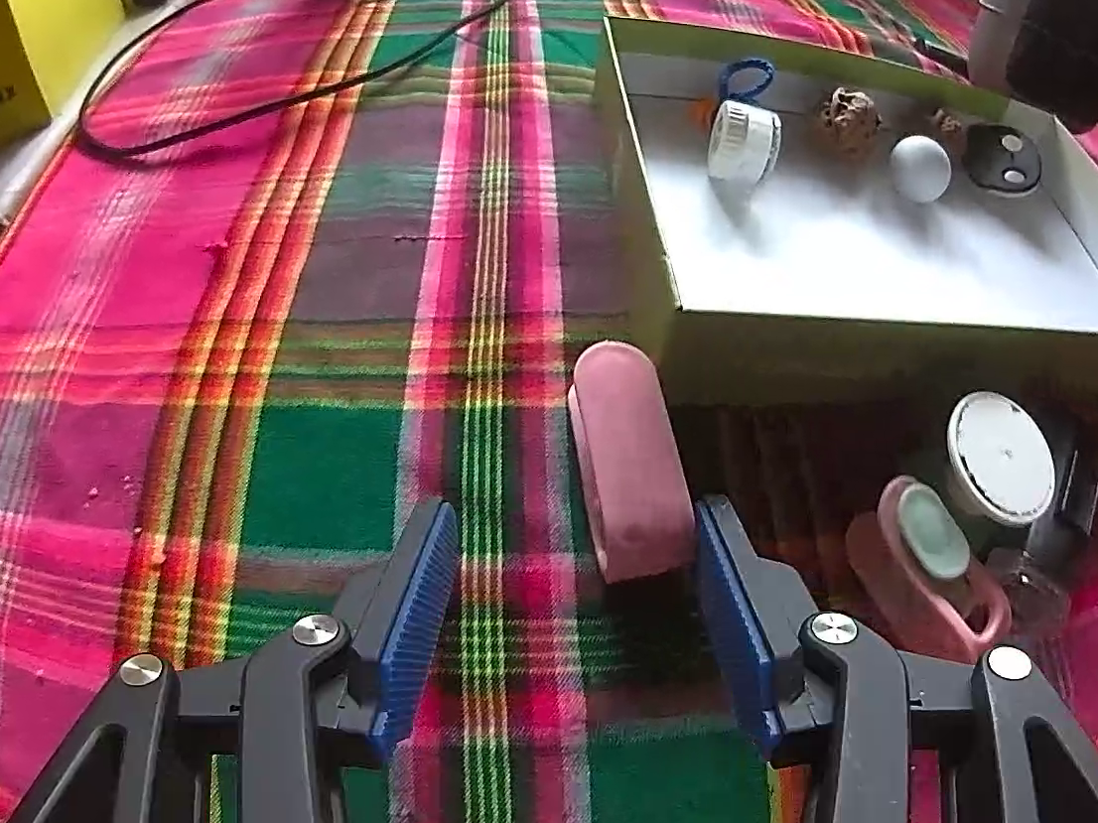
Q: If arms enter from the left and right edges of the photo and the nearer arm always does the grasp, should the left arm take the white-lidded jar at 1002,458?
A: no
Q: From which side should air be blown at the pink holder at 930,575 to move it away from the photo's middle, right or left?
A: left
